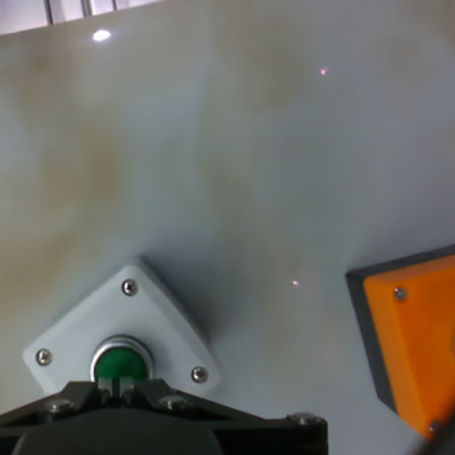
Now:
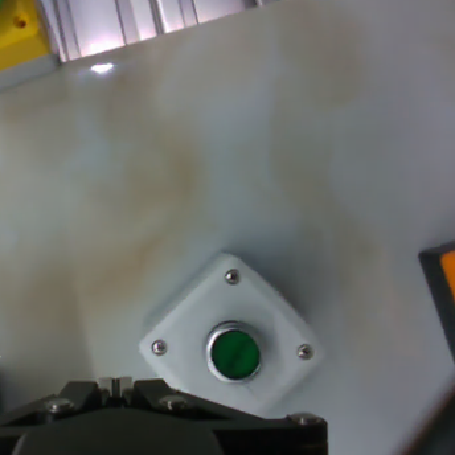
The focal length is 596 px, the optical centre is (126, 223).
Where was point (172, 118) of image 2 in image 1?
[94, 109]
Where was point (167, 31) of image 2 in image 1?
[94, 12]
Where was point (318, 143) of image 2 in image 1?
[247, 147]
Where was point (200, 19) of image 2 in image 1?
[131, 2]
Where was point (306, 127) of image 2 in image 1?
[236, 129]
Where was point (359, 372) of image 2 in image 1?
[272, 393]
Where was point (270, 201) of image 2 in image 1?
[192, 206]
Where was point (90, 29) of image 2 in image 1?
[12, 5]
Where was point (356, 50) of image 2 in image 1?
[296, 49]
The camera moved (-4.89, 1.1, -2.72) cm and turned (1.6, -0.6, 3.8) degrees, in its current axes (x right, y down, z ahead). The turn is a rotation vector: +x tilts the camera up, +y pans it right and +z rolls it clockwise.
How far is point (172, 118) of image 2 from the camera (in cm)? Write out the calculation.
Same point in image 1: (94, 109)
Lens distortion: small
Without the rotation = (94, 109) rotated by (-1.6, 0.6, -3.8) degrees = (93, 128)
Shift in x = 93 - 172 = -79 px
Pixels from centre = 93 - 126 = -33 px
Depth = (focal length * move right - pixels from centre * move ahead) / shift = (596 * (-4.89) - (-33) * (-2.72)) / (-79) = (-2914.44 - 89.76) / (-79) = -3004.2 / (-79) = 38.0 cm
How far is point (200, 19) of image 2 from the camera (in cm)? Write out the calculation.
Same point in image 1: (131, 2)
Lens distortion: small
Without the rotation = (131, 2) rotated by (-1.6, 0.6, -3.8) degrees = (123, 21)
Shift in x = 123 - 200 = -77 px
Pixels from centre = 123 - 126 = -3 px
Depth = (focal length * move right - pixels from centre * move ahead) / shift = (596 * (-4.89) - (-3) * (-2.72)) / (-77) = (-2914.44 - 8.16) / (-77) = -2922.6 / (-77) = 38.0 cm
